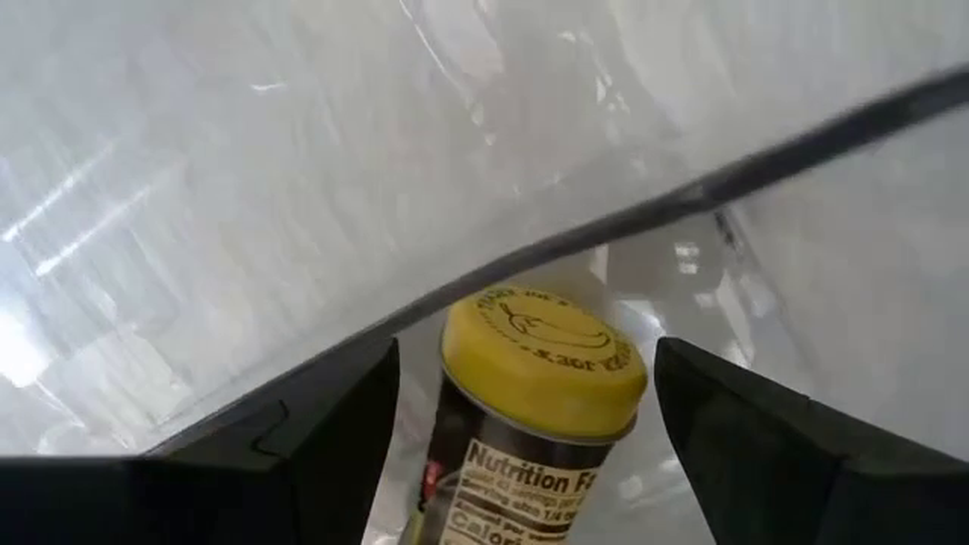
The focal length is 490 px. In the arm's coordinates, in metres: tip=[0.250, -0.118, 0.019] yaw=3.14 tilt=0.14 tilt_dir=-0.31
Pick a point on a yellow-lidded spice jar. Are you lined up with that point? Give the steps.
Yellow-lidded spice jar: pixel (538, 417)
Where the gripper would land: (533, 362)
Gap right in the image ≈ 0.002 m
Gap up in the image ≈ 0.000 m
Image right, in the arm's axes = (cos(yaw), sin(yaw)) = (cos(3.14), sin(3.14)) = (-1.000, 0.002)
Image up, in the arm's axes = (-sin(yaw), cos(yaw)) = (-0.002, -1.000)
Move = gap right * image right + gap up * image up = 0.002 * (-1.000, 0.002) + 0.000 * (-0.002, -1.000) = (-0.002, 0.000) m
Target = tip + move = (0.250, -0.118) + (-0.002, 0.000) = (0.248, -0.118) m
Distance to move = sqrt((-0.002)^2 + 0.000^2) = 0.002 m
Lined up (within 0.02 m)? 0.002 < 0.02, so yes
